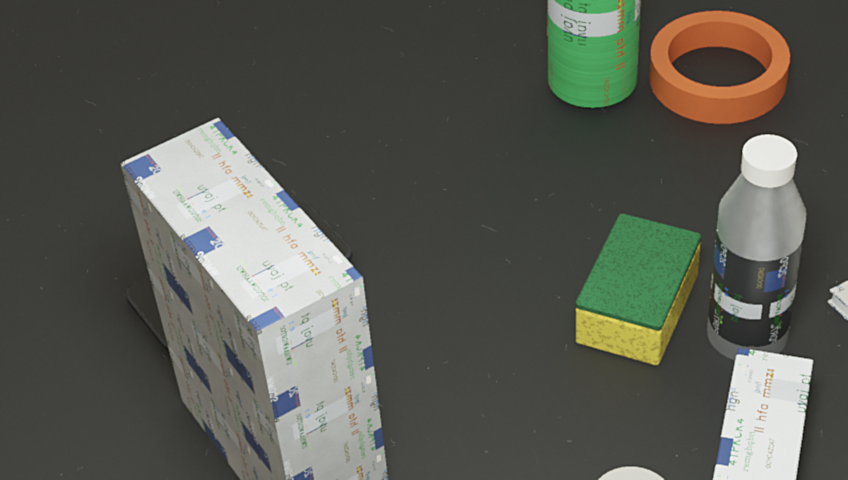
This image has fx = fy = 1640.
Estimate how far from the lens the box seen at (257, 313) is. Measure in inches. No need to be exact.
32 inches.

Is pixel (774, 391) nearer than 60 inches to the camera or not?
Yes.

Is the camera more than 100 inches away from the sponge seen at (637, 288)?
No.

how far away is pixel (260, 437) from the camera in this shot
Measure in inches. No need to be exact.
35 inches.

